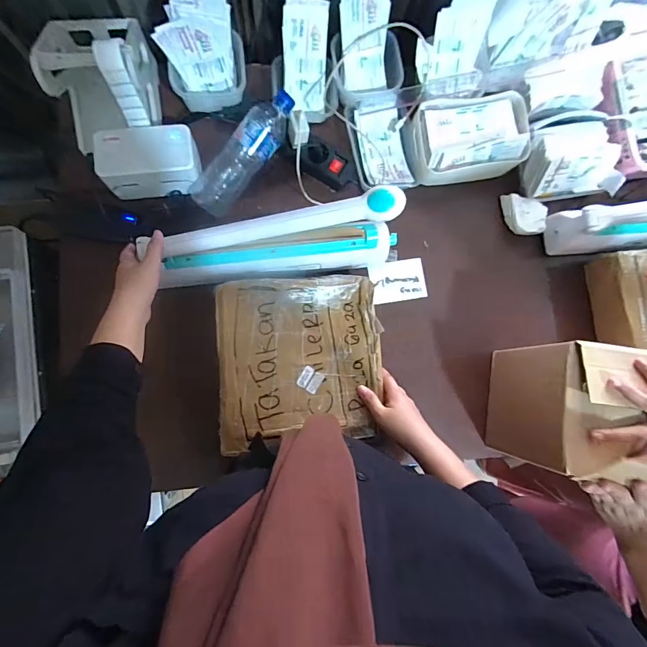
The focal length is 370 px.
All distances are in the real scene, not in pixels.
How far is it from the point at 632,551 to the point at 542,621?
42.9 cm

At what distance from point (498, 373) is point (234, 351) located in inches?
18.74

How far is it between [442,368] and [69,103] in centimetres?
79.8

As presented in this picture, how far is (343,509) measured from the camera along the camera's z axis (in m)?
0.24

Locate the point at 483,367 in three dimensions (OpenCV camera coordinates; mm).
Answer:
(302, 84, 702)

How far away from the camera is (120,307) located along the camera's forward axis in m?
0.46

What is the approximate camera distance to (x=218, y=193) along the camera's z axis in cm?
62.4

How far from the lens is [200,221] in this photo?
2.192ft

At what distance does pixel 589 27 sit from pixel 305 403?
0.84 meters

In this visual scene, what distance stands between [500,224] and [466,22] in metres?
0.35

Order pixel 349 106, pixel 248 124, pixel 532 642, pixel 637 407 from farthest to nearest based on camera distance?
1. pixel 349 106
2. pixel 248 124
3. pixel 637 407
4. pixel 532 642

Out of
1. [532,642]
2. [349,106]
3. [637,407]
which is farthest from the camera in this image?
[349,106]

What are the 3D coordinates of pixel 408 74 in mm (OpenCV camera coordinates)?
(151, -442, 660)

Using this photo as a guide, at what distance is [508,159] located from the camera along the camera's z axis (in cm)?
67.7

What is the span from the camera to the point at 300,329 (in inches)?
23.28

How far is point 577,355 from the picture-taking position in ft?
1.62

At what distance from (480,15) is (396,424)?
2.279 ft

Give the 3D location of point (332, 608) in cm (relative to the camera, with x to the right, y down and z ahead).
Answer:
(0.5, 13.9, 18.1)

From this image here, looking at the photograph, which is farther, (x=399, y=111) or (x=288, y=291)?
(x=399, y=111)

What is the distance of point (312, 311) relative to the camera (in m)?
0.60

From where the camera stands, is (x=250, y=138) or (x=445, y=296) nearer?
(x=250, y=138)

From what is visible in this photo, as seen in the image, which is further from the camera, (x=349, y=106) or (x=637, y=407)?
(x=349, y=106)

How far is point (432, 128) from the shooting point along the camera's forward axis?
0.67 metres
